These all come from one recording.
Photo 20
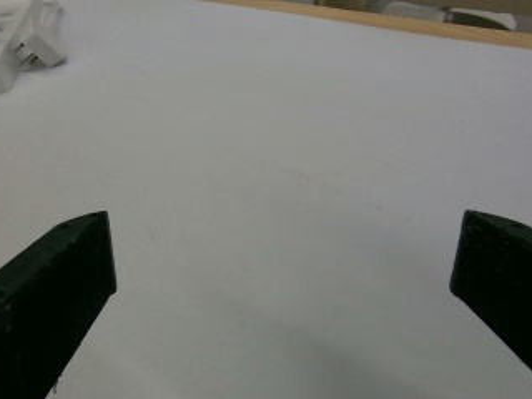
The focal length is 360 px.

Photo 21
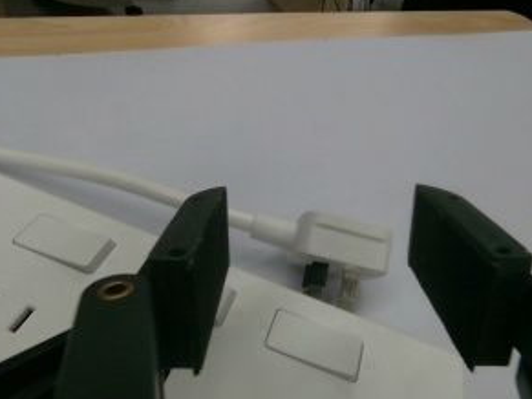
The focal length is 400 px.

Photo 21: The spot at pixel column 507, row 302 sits 6.9cm from the camera.
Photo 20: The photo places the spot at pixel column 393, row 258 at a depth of 16.8cm.
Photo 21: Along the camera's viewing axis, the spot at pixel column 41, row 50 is 28.4cm out.
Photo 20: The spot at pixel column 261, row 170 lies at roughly 21.4cm from the camera.
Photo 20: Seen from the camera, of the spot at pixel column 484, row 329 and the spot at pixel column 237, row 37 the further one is the spot at pixel column 237, row 37.
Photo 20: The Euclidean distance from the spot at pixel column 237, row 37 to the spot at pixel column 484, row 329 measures 32.1cm.
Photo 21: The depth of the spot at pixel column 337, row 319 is 13.1cm.
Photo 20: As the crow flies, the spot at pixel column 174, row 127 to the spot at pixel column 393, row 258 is 16.6cm.
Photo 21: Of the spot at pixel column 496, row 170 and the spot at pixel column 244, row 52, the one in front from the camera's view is the spot at pixel column 496, row 170.
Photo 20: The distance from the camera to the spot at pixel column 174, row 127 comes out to 24.9cm.
